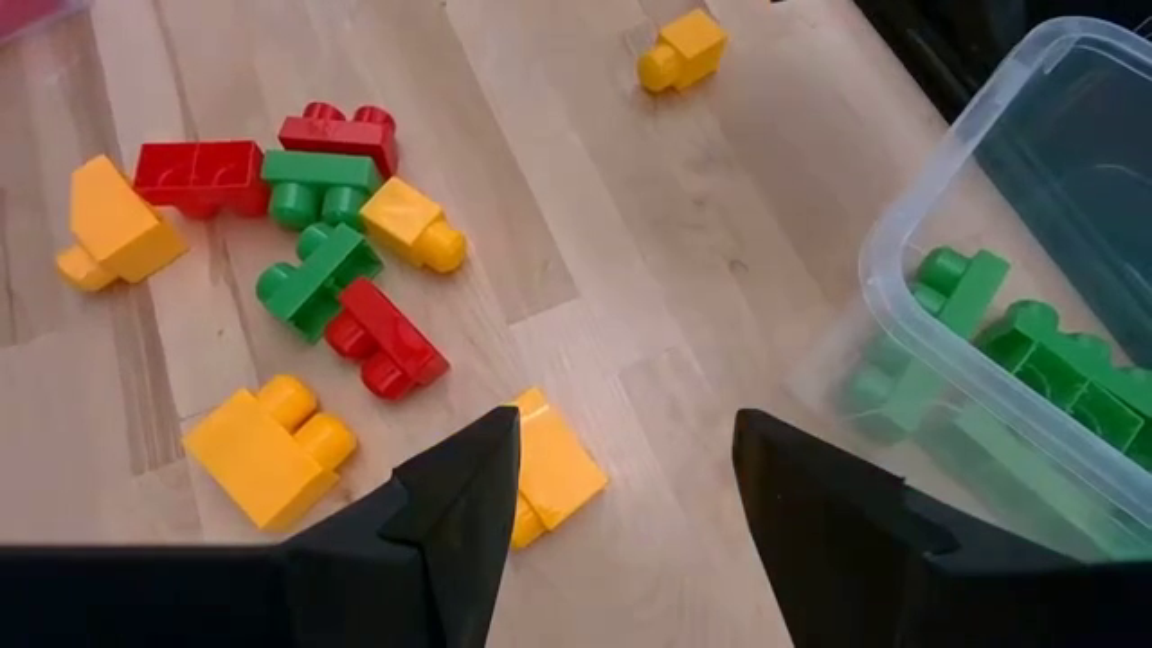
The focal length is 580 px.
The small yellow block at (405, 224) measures 3.7cm across.
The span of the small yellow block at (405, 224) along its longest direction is 6.3cm.
